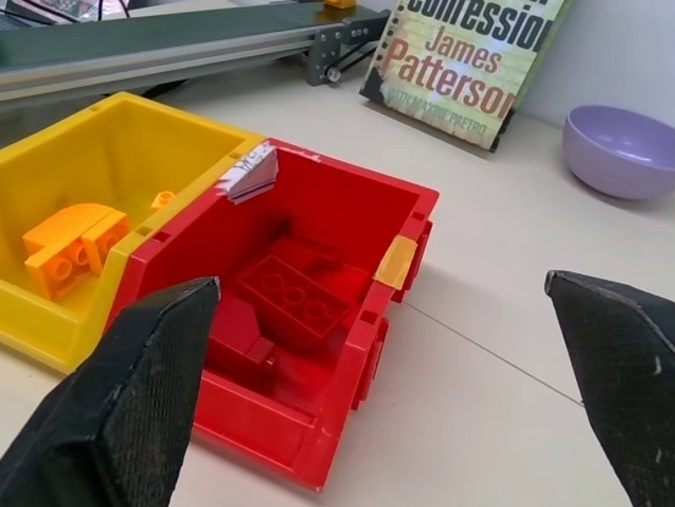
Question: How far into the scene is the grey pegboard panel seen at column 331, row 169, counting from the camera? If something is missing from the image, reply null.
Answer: null

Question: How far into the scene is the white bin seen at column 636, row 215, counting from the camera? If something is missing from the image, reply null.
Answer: null

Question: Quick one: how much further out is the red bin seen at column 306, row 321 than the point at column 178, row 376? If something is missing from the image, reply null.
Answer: about 183mm

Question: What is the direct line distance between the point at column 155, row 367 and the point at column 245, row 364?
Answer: about 175mm

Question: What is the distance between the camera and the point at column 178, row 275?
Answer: about 242mm

